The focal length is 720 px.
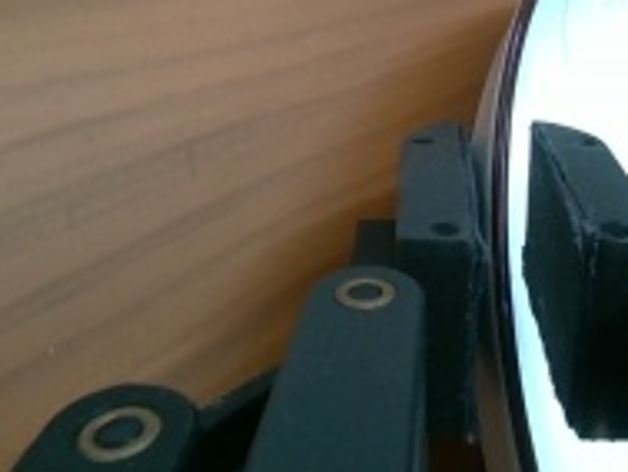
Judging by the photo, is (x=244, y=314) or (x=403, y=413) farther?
(x=244, y=314)

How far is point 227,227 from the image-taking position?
105mm

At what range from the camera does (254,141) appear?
109mm

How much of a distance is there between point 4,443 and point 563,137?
0.076m

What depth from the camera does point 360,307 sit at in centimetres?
7.2

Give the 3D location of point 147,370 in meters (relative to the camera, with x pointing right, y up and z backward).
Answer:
(-0.020, -0.017, -0.096)

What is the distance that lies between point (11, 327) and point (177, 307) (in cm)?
1.9

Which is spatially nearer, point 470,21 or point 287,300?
point 287,300

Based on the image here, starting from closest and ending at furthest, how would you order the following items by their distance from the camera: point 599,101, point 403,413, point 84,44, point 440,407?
point 403,413, point 440,407, point 84,44, point 599,101

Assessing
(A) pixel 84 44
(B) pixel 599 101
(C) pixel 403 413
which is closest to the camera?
(C) pixel 403 413

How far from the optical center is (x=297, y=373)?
0.209 ft

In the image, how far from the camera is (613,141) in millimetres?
134

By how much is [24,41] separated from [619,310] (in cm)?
8.0

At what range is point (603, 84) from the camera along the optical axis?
13.2 cm

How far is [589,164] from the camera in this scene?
8.6 cm

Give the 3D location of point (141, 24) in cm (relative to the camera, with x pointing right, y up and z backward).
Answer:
(-2.4, 3.0, -10.4)

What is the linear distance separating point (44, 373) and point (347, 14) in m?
0.072

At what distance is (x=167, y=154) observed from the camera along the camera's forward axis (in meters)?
0.103

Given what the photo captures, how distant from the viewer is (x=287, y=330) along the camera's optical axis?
0.348 feet

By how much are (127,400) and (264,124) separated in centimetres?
5.5

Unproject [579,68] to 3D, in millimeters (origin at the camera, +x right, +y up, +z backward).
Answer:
(49, 31, -125)

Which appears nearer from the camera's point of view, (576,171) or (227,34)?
(576,171)

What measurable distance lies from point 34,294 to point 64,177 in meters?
0.015
